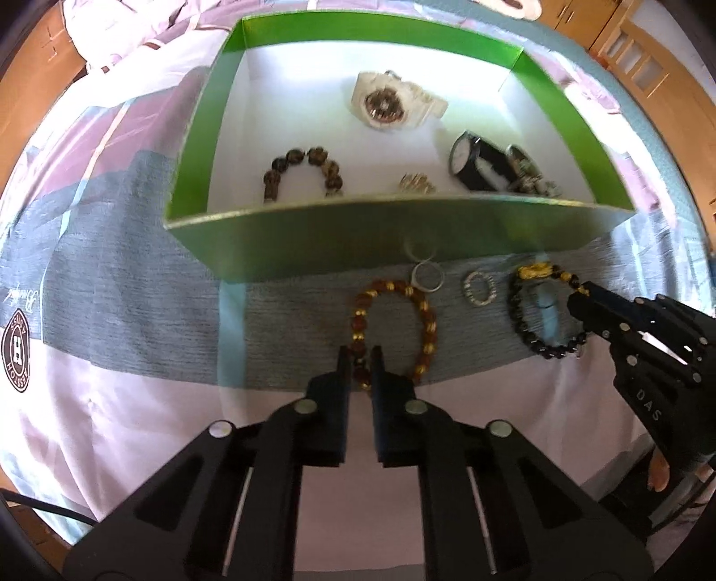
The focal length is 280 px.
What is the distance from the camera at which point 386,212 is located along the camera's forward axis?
0.302 feet

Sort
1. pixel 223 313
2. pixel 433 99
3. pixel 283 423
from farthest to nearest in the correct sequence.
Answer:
pixel 433 99, pixel 223 313, pixel 283 423

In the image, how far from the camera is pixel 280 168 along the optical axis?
15.8cm

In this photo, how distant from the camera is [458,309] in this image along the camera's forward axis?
0.153 metres

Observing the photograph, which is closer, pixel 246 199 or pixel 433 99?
pixel 246 199

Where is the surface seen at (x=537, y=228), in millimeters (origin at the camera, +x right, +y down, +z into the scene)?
(97, -30, 123)

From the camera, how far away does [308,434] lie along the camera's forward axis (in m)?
0.070

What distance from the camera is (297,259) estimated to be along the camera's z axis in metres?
0.123

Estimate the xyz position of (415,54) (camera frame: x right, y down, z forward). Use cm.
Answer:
(5.3, -21.3, 18.4)

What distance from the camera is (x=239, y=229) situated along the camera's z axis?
0.086 meters

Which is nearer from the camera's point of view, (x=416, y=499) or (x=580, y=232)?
(x=416, y=499)

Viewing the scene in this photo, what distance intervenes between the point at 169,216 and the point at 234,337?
0.258 ft

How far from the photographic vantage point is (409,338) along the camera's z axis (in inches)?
5.71

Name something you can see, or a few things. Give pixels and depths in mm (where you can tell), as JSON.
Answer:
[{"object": "green box", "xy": [394, 241], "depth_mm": 119}, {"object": "amber bracelet", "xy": [394, 330]}]

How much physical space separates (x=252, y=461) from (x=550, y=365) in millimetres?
184

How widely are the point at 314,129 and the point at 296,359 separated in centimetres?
15.8

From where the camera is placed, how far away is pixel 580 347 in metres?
0.156

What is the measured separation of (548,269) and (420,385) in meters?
0.119
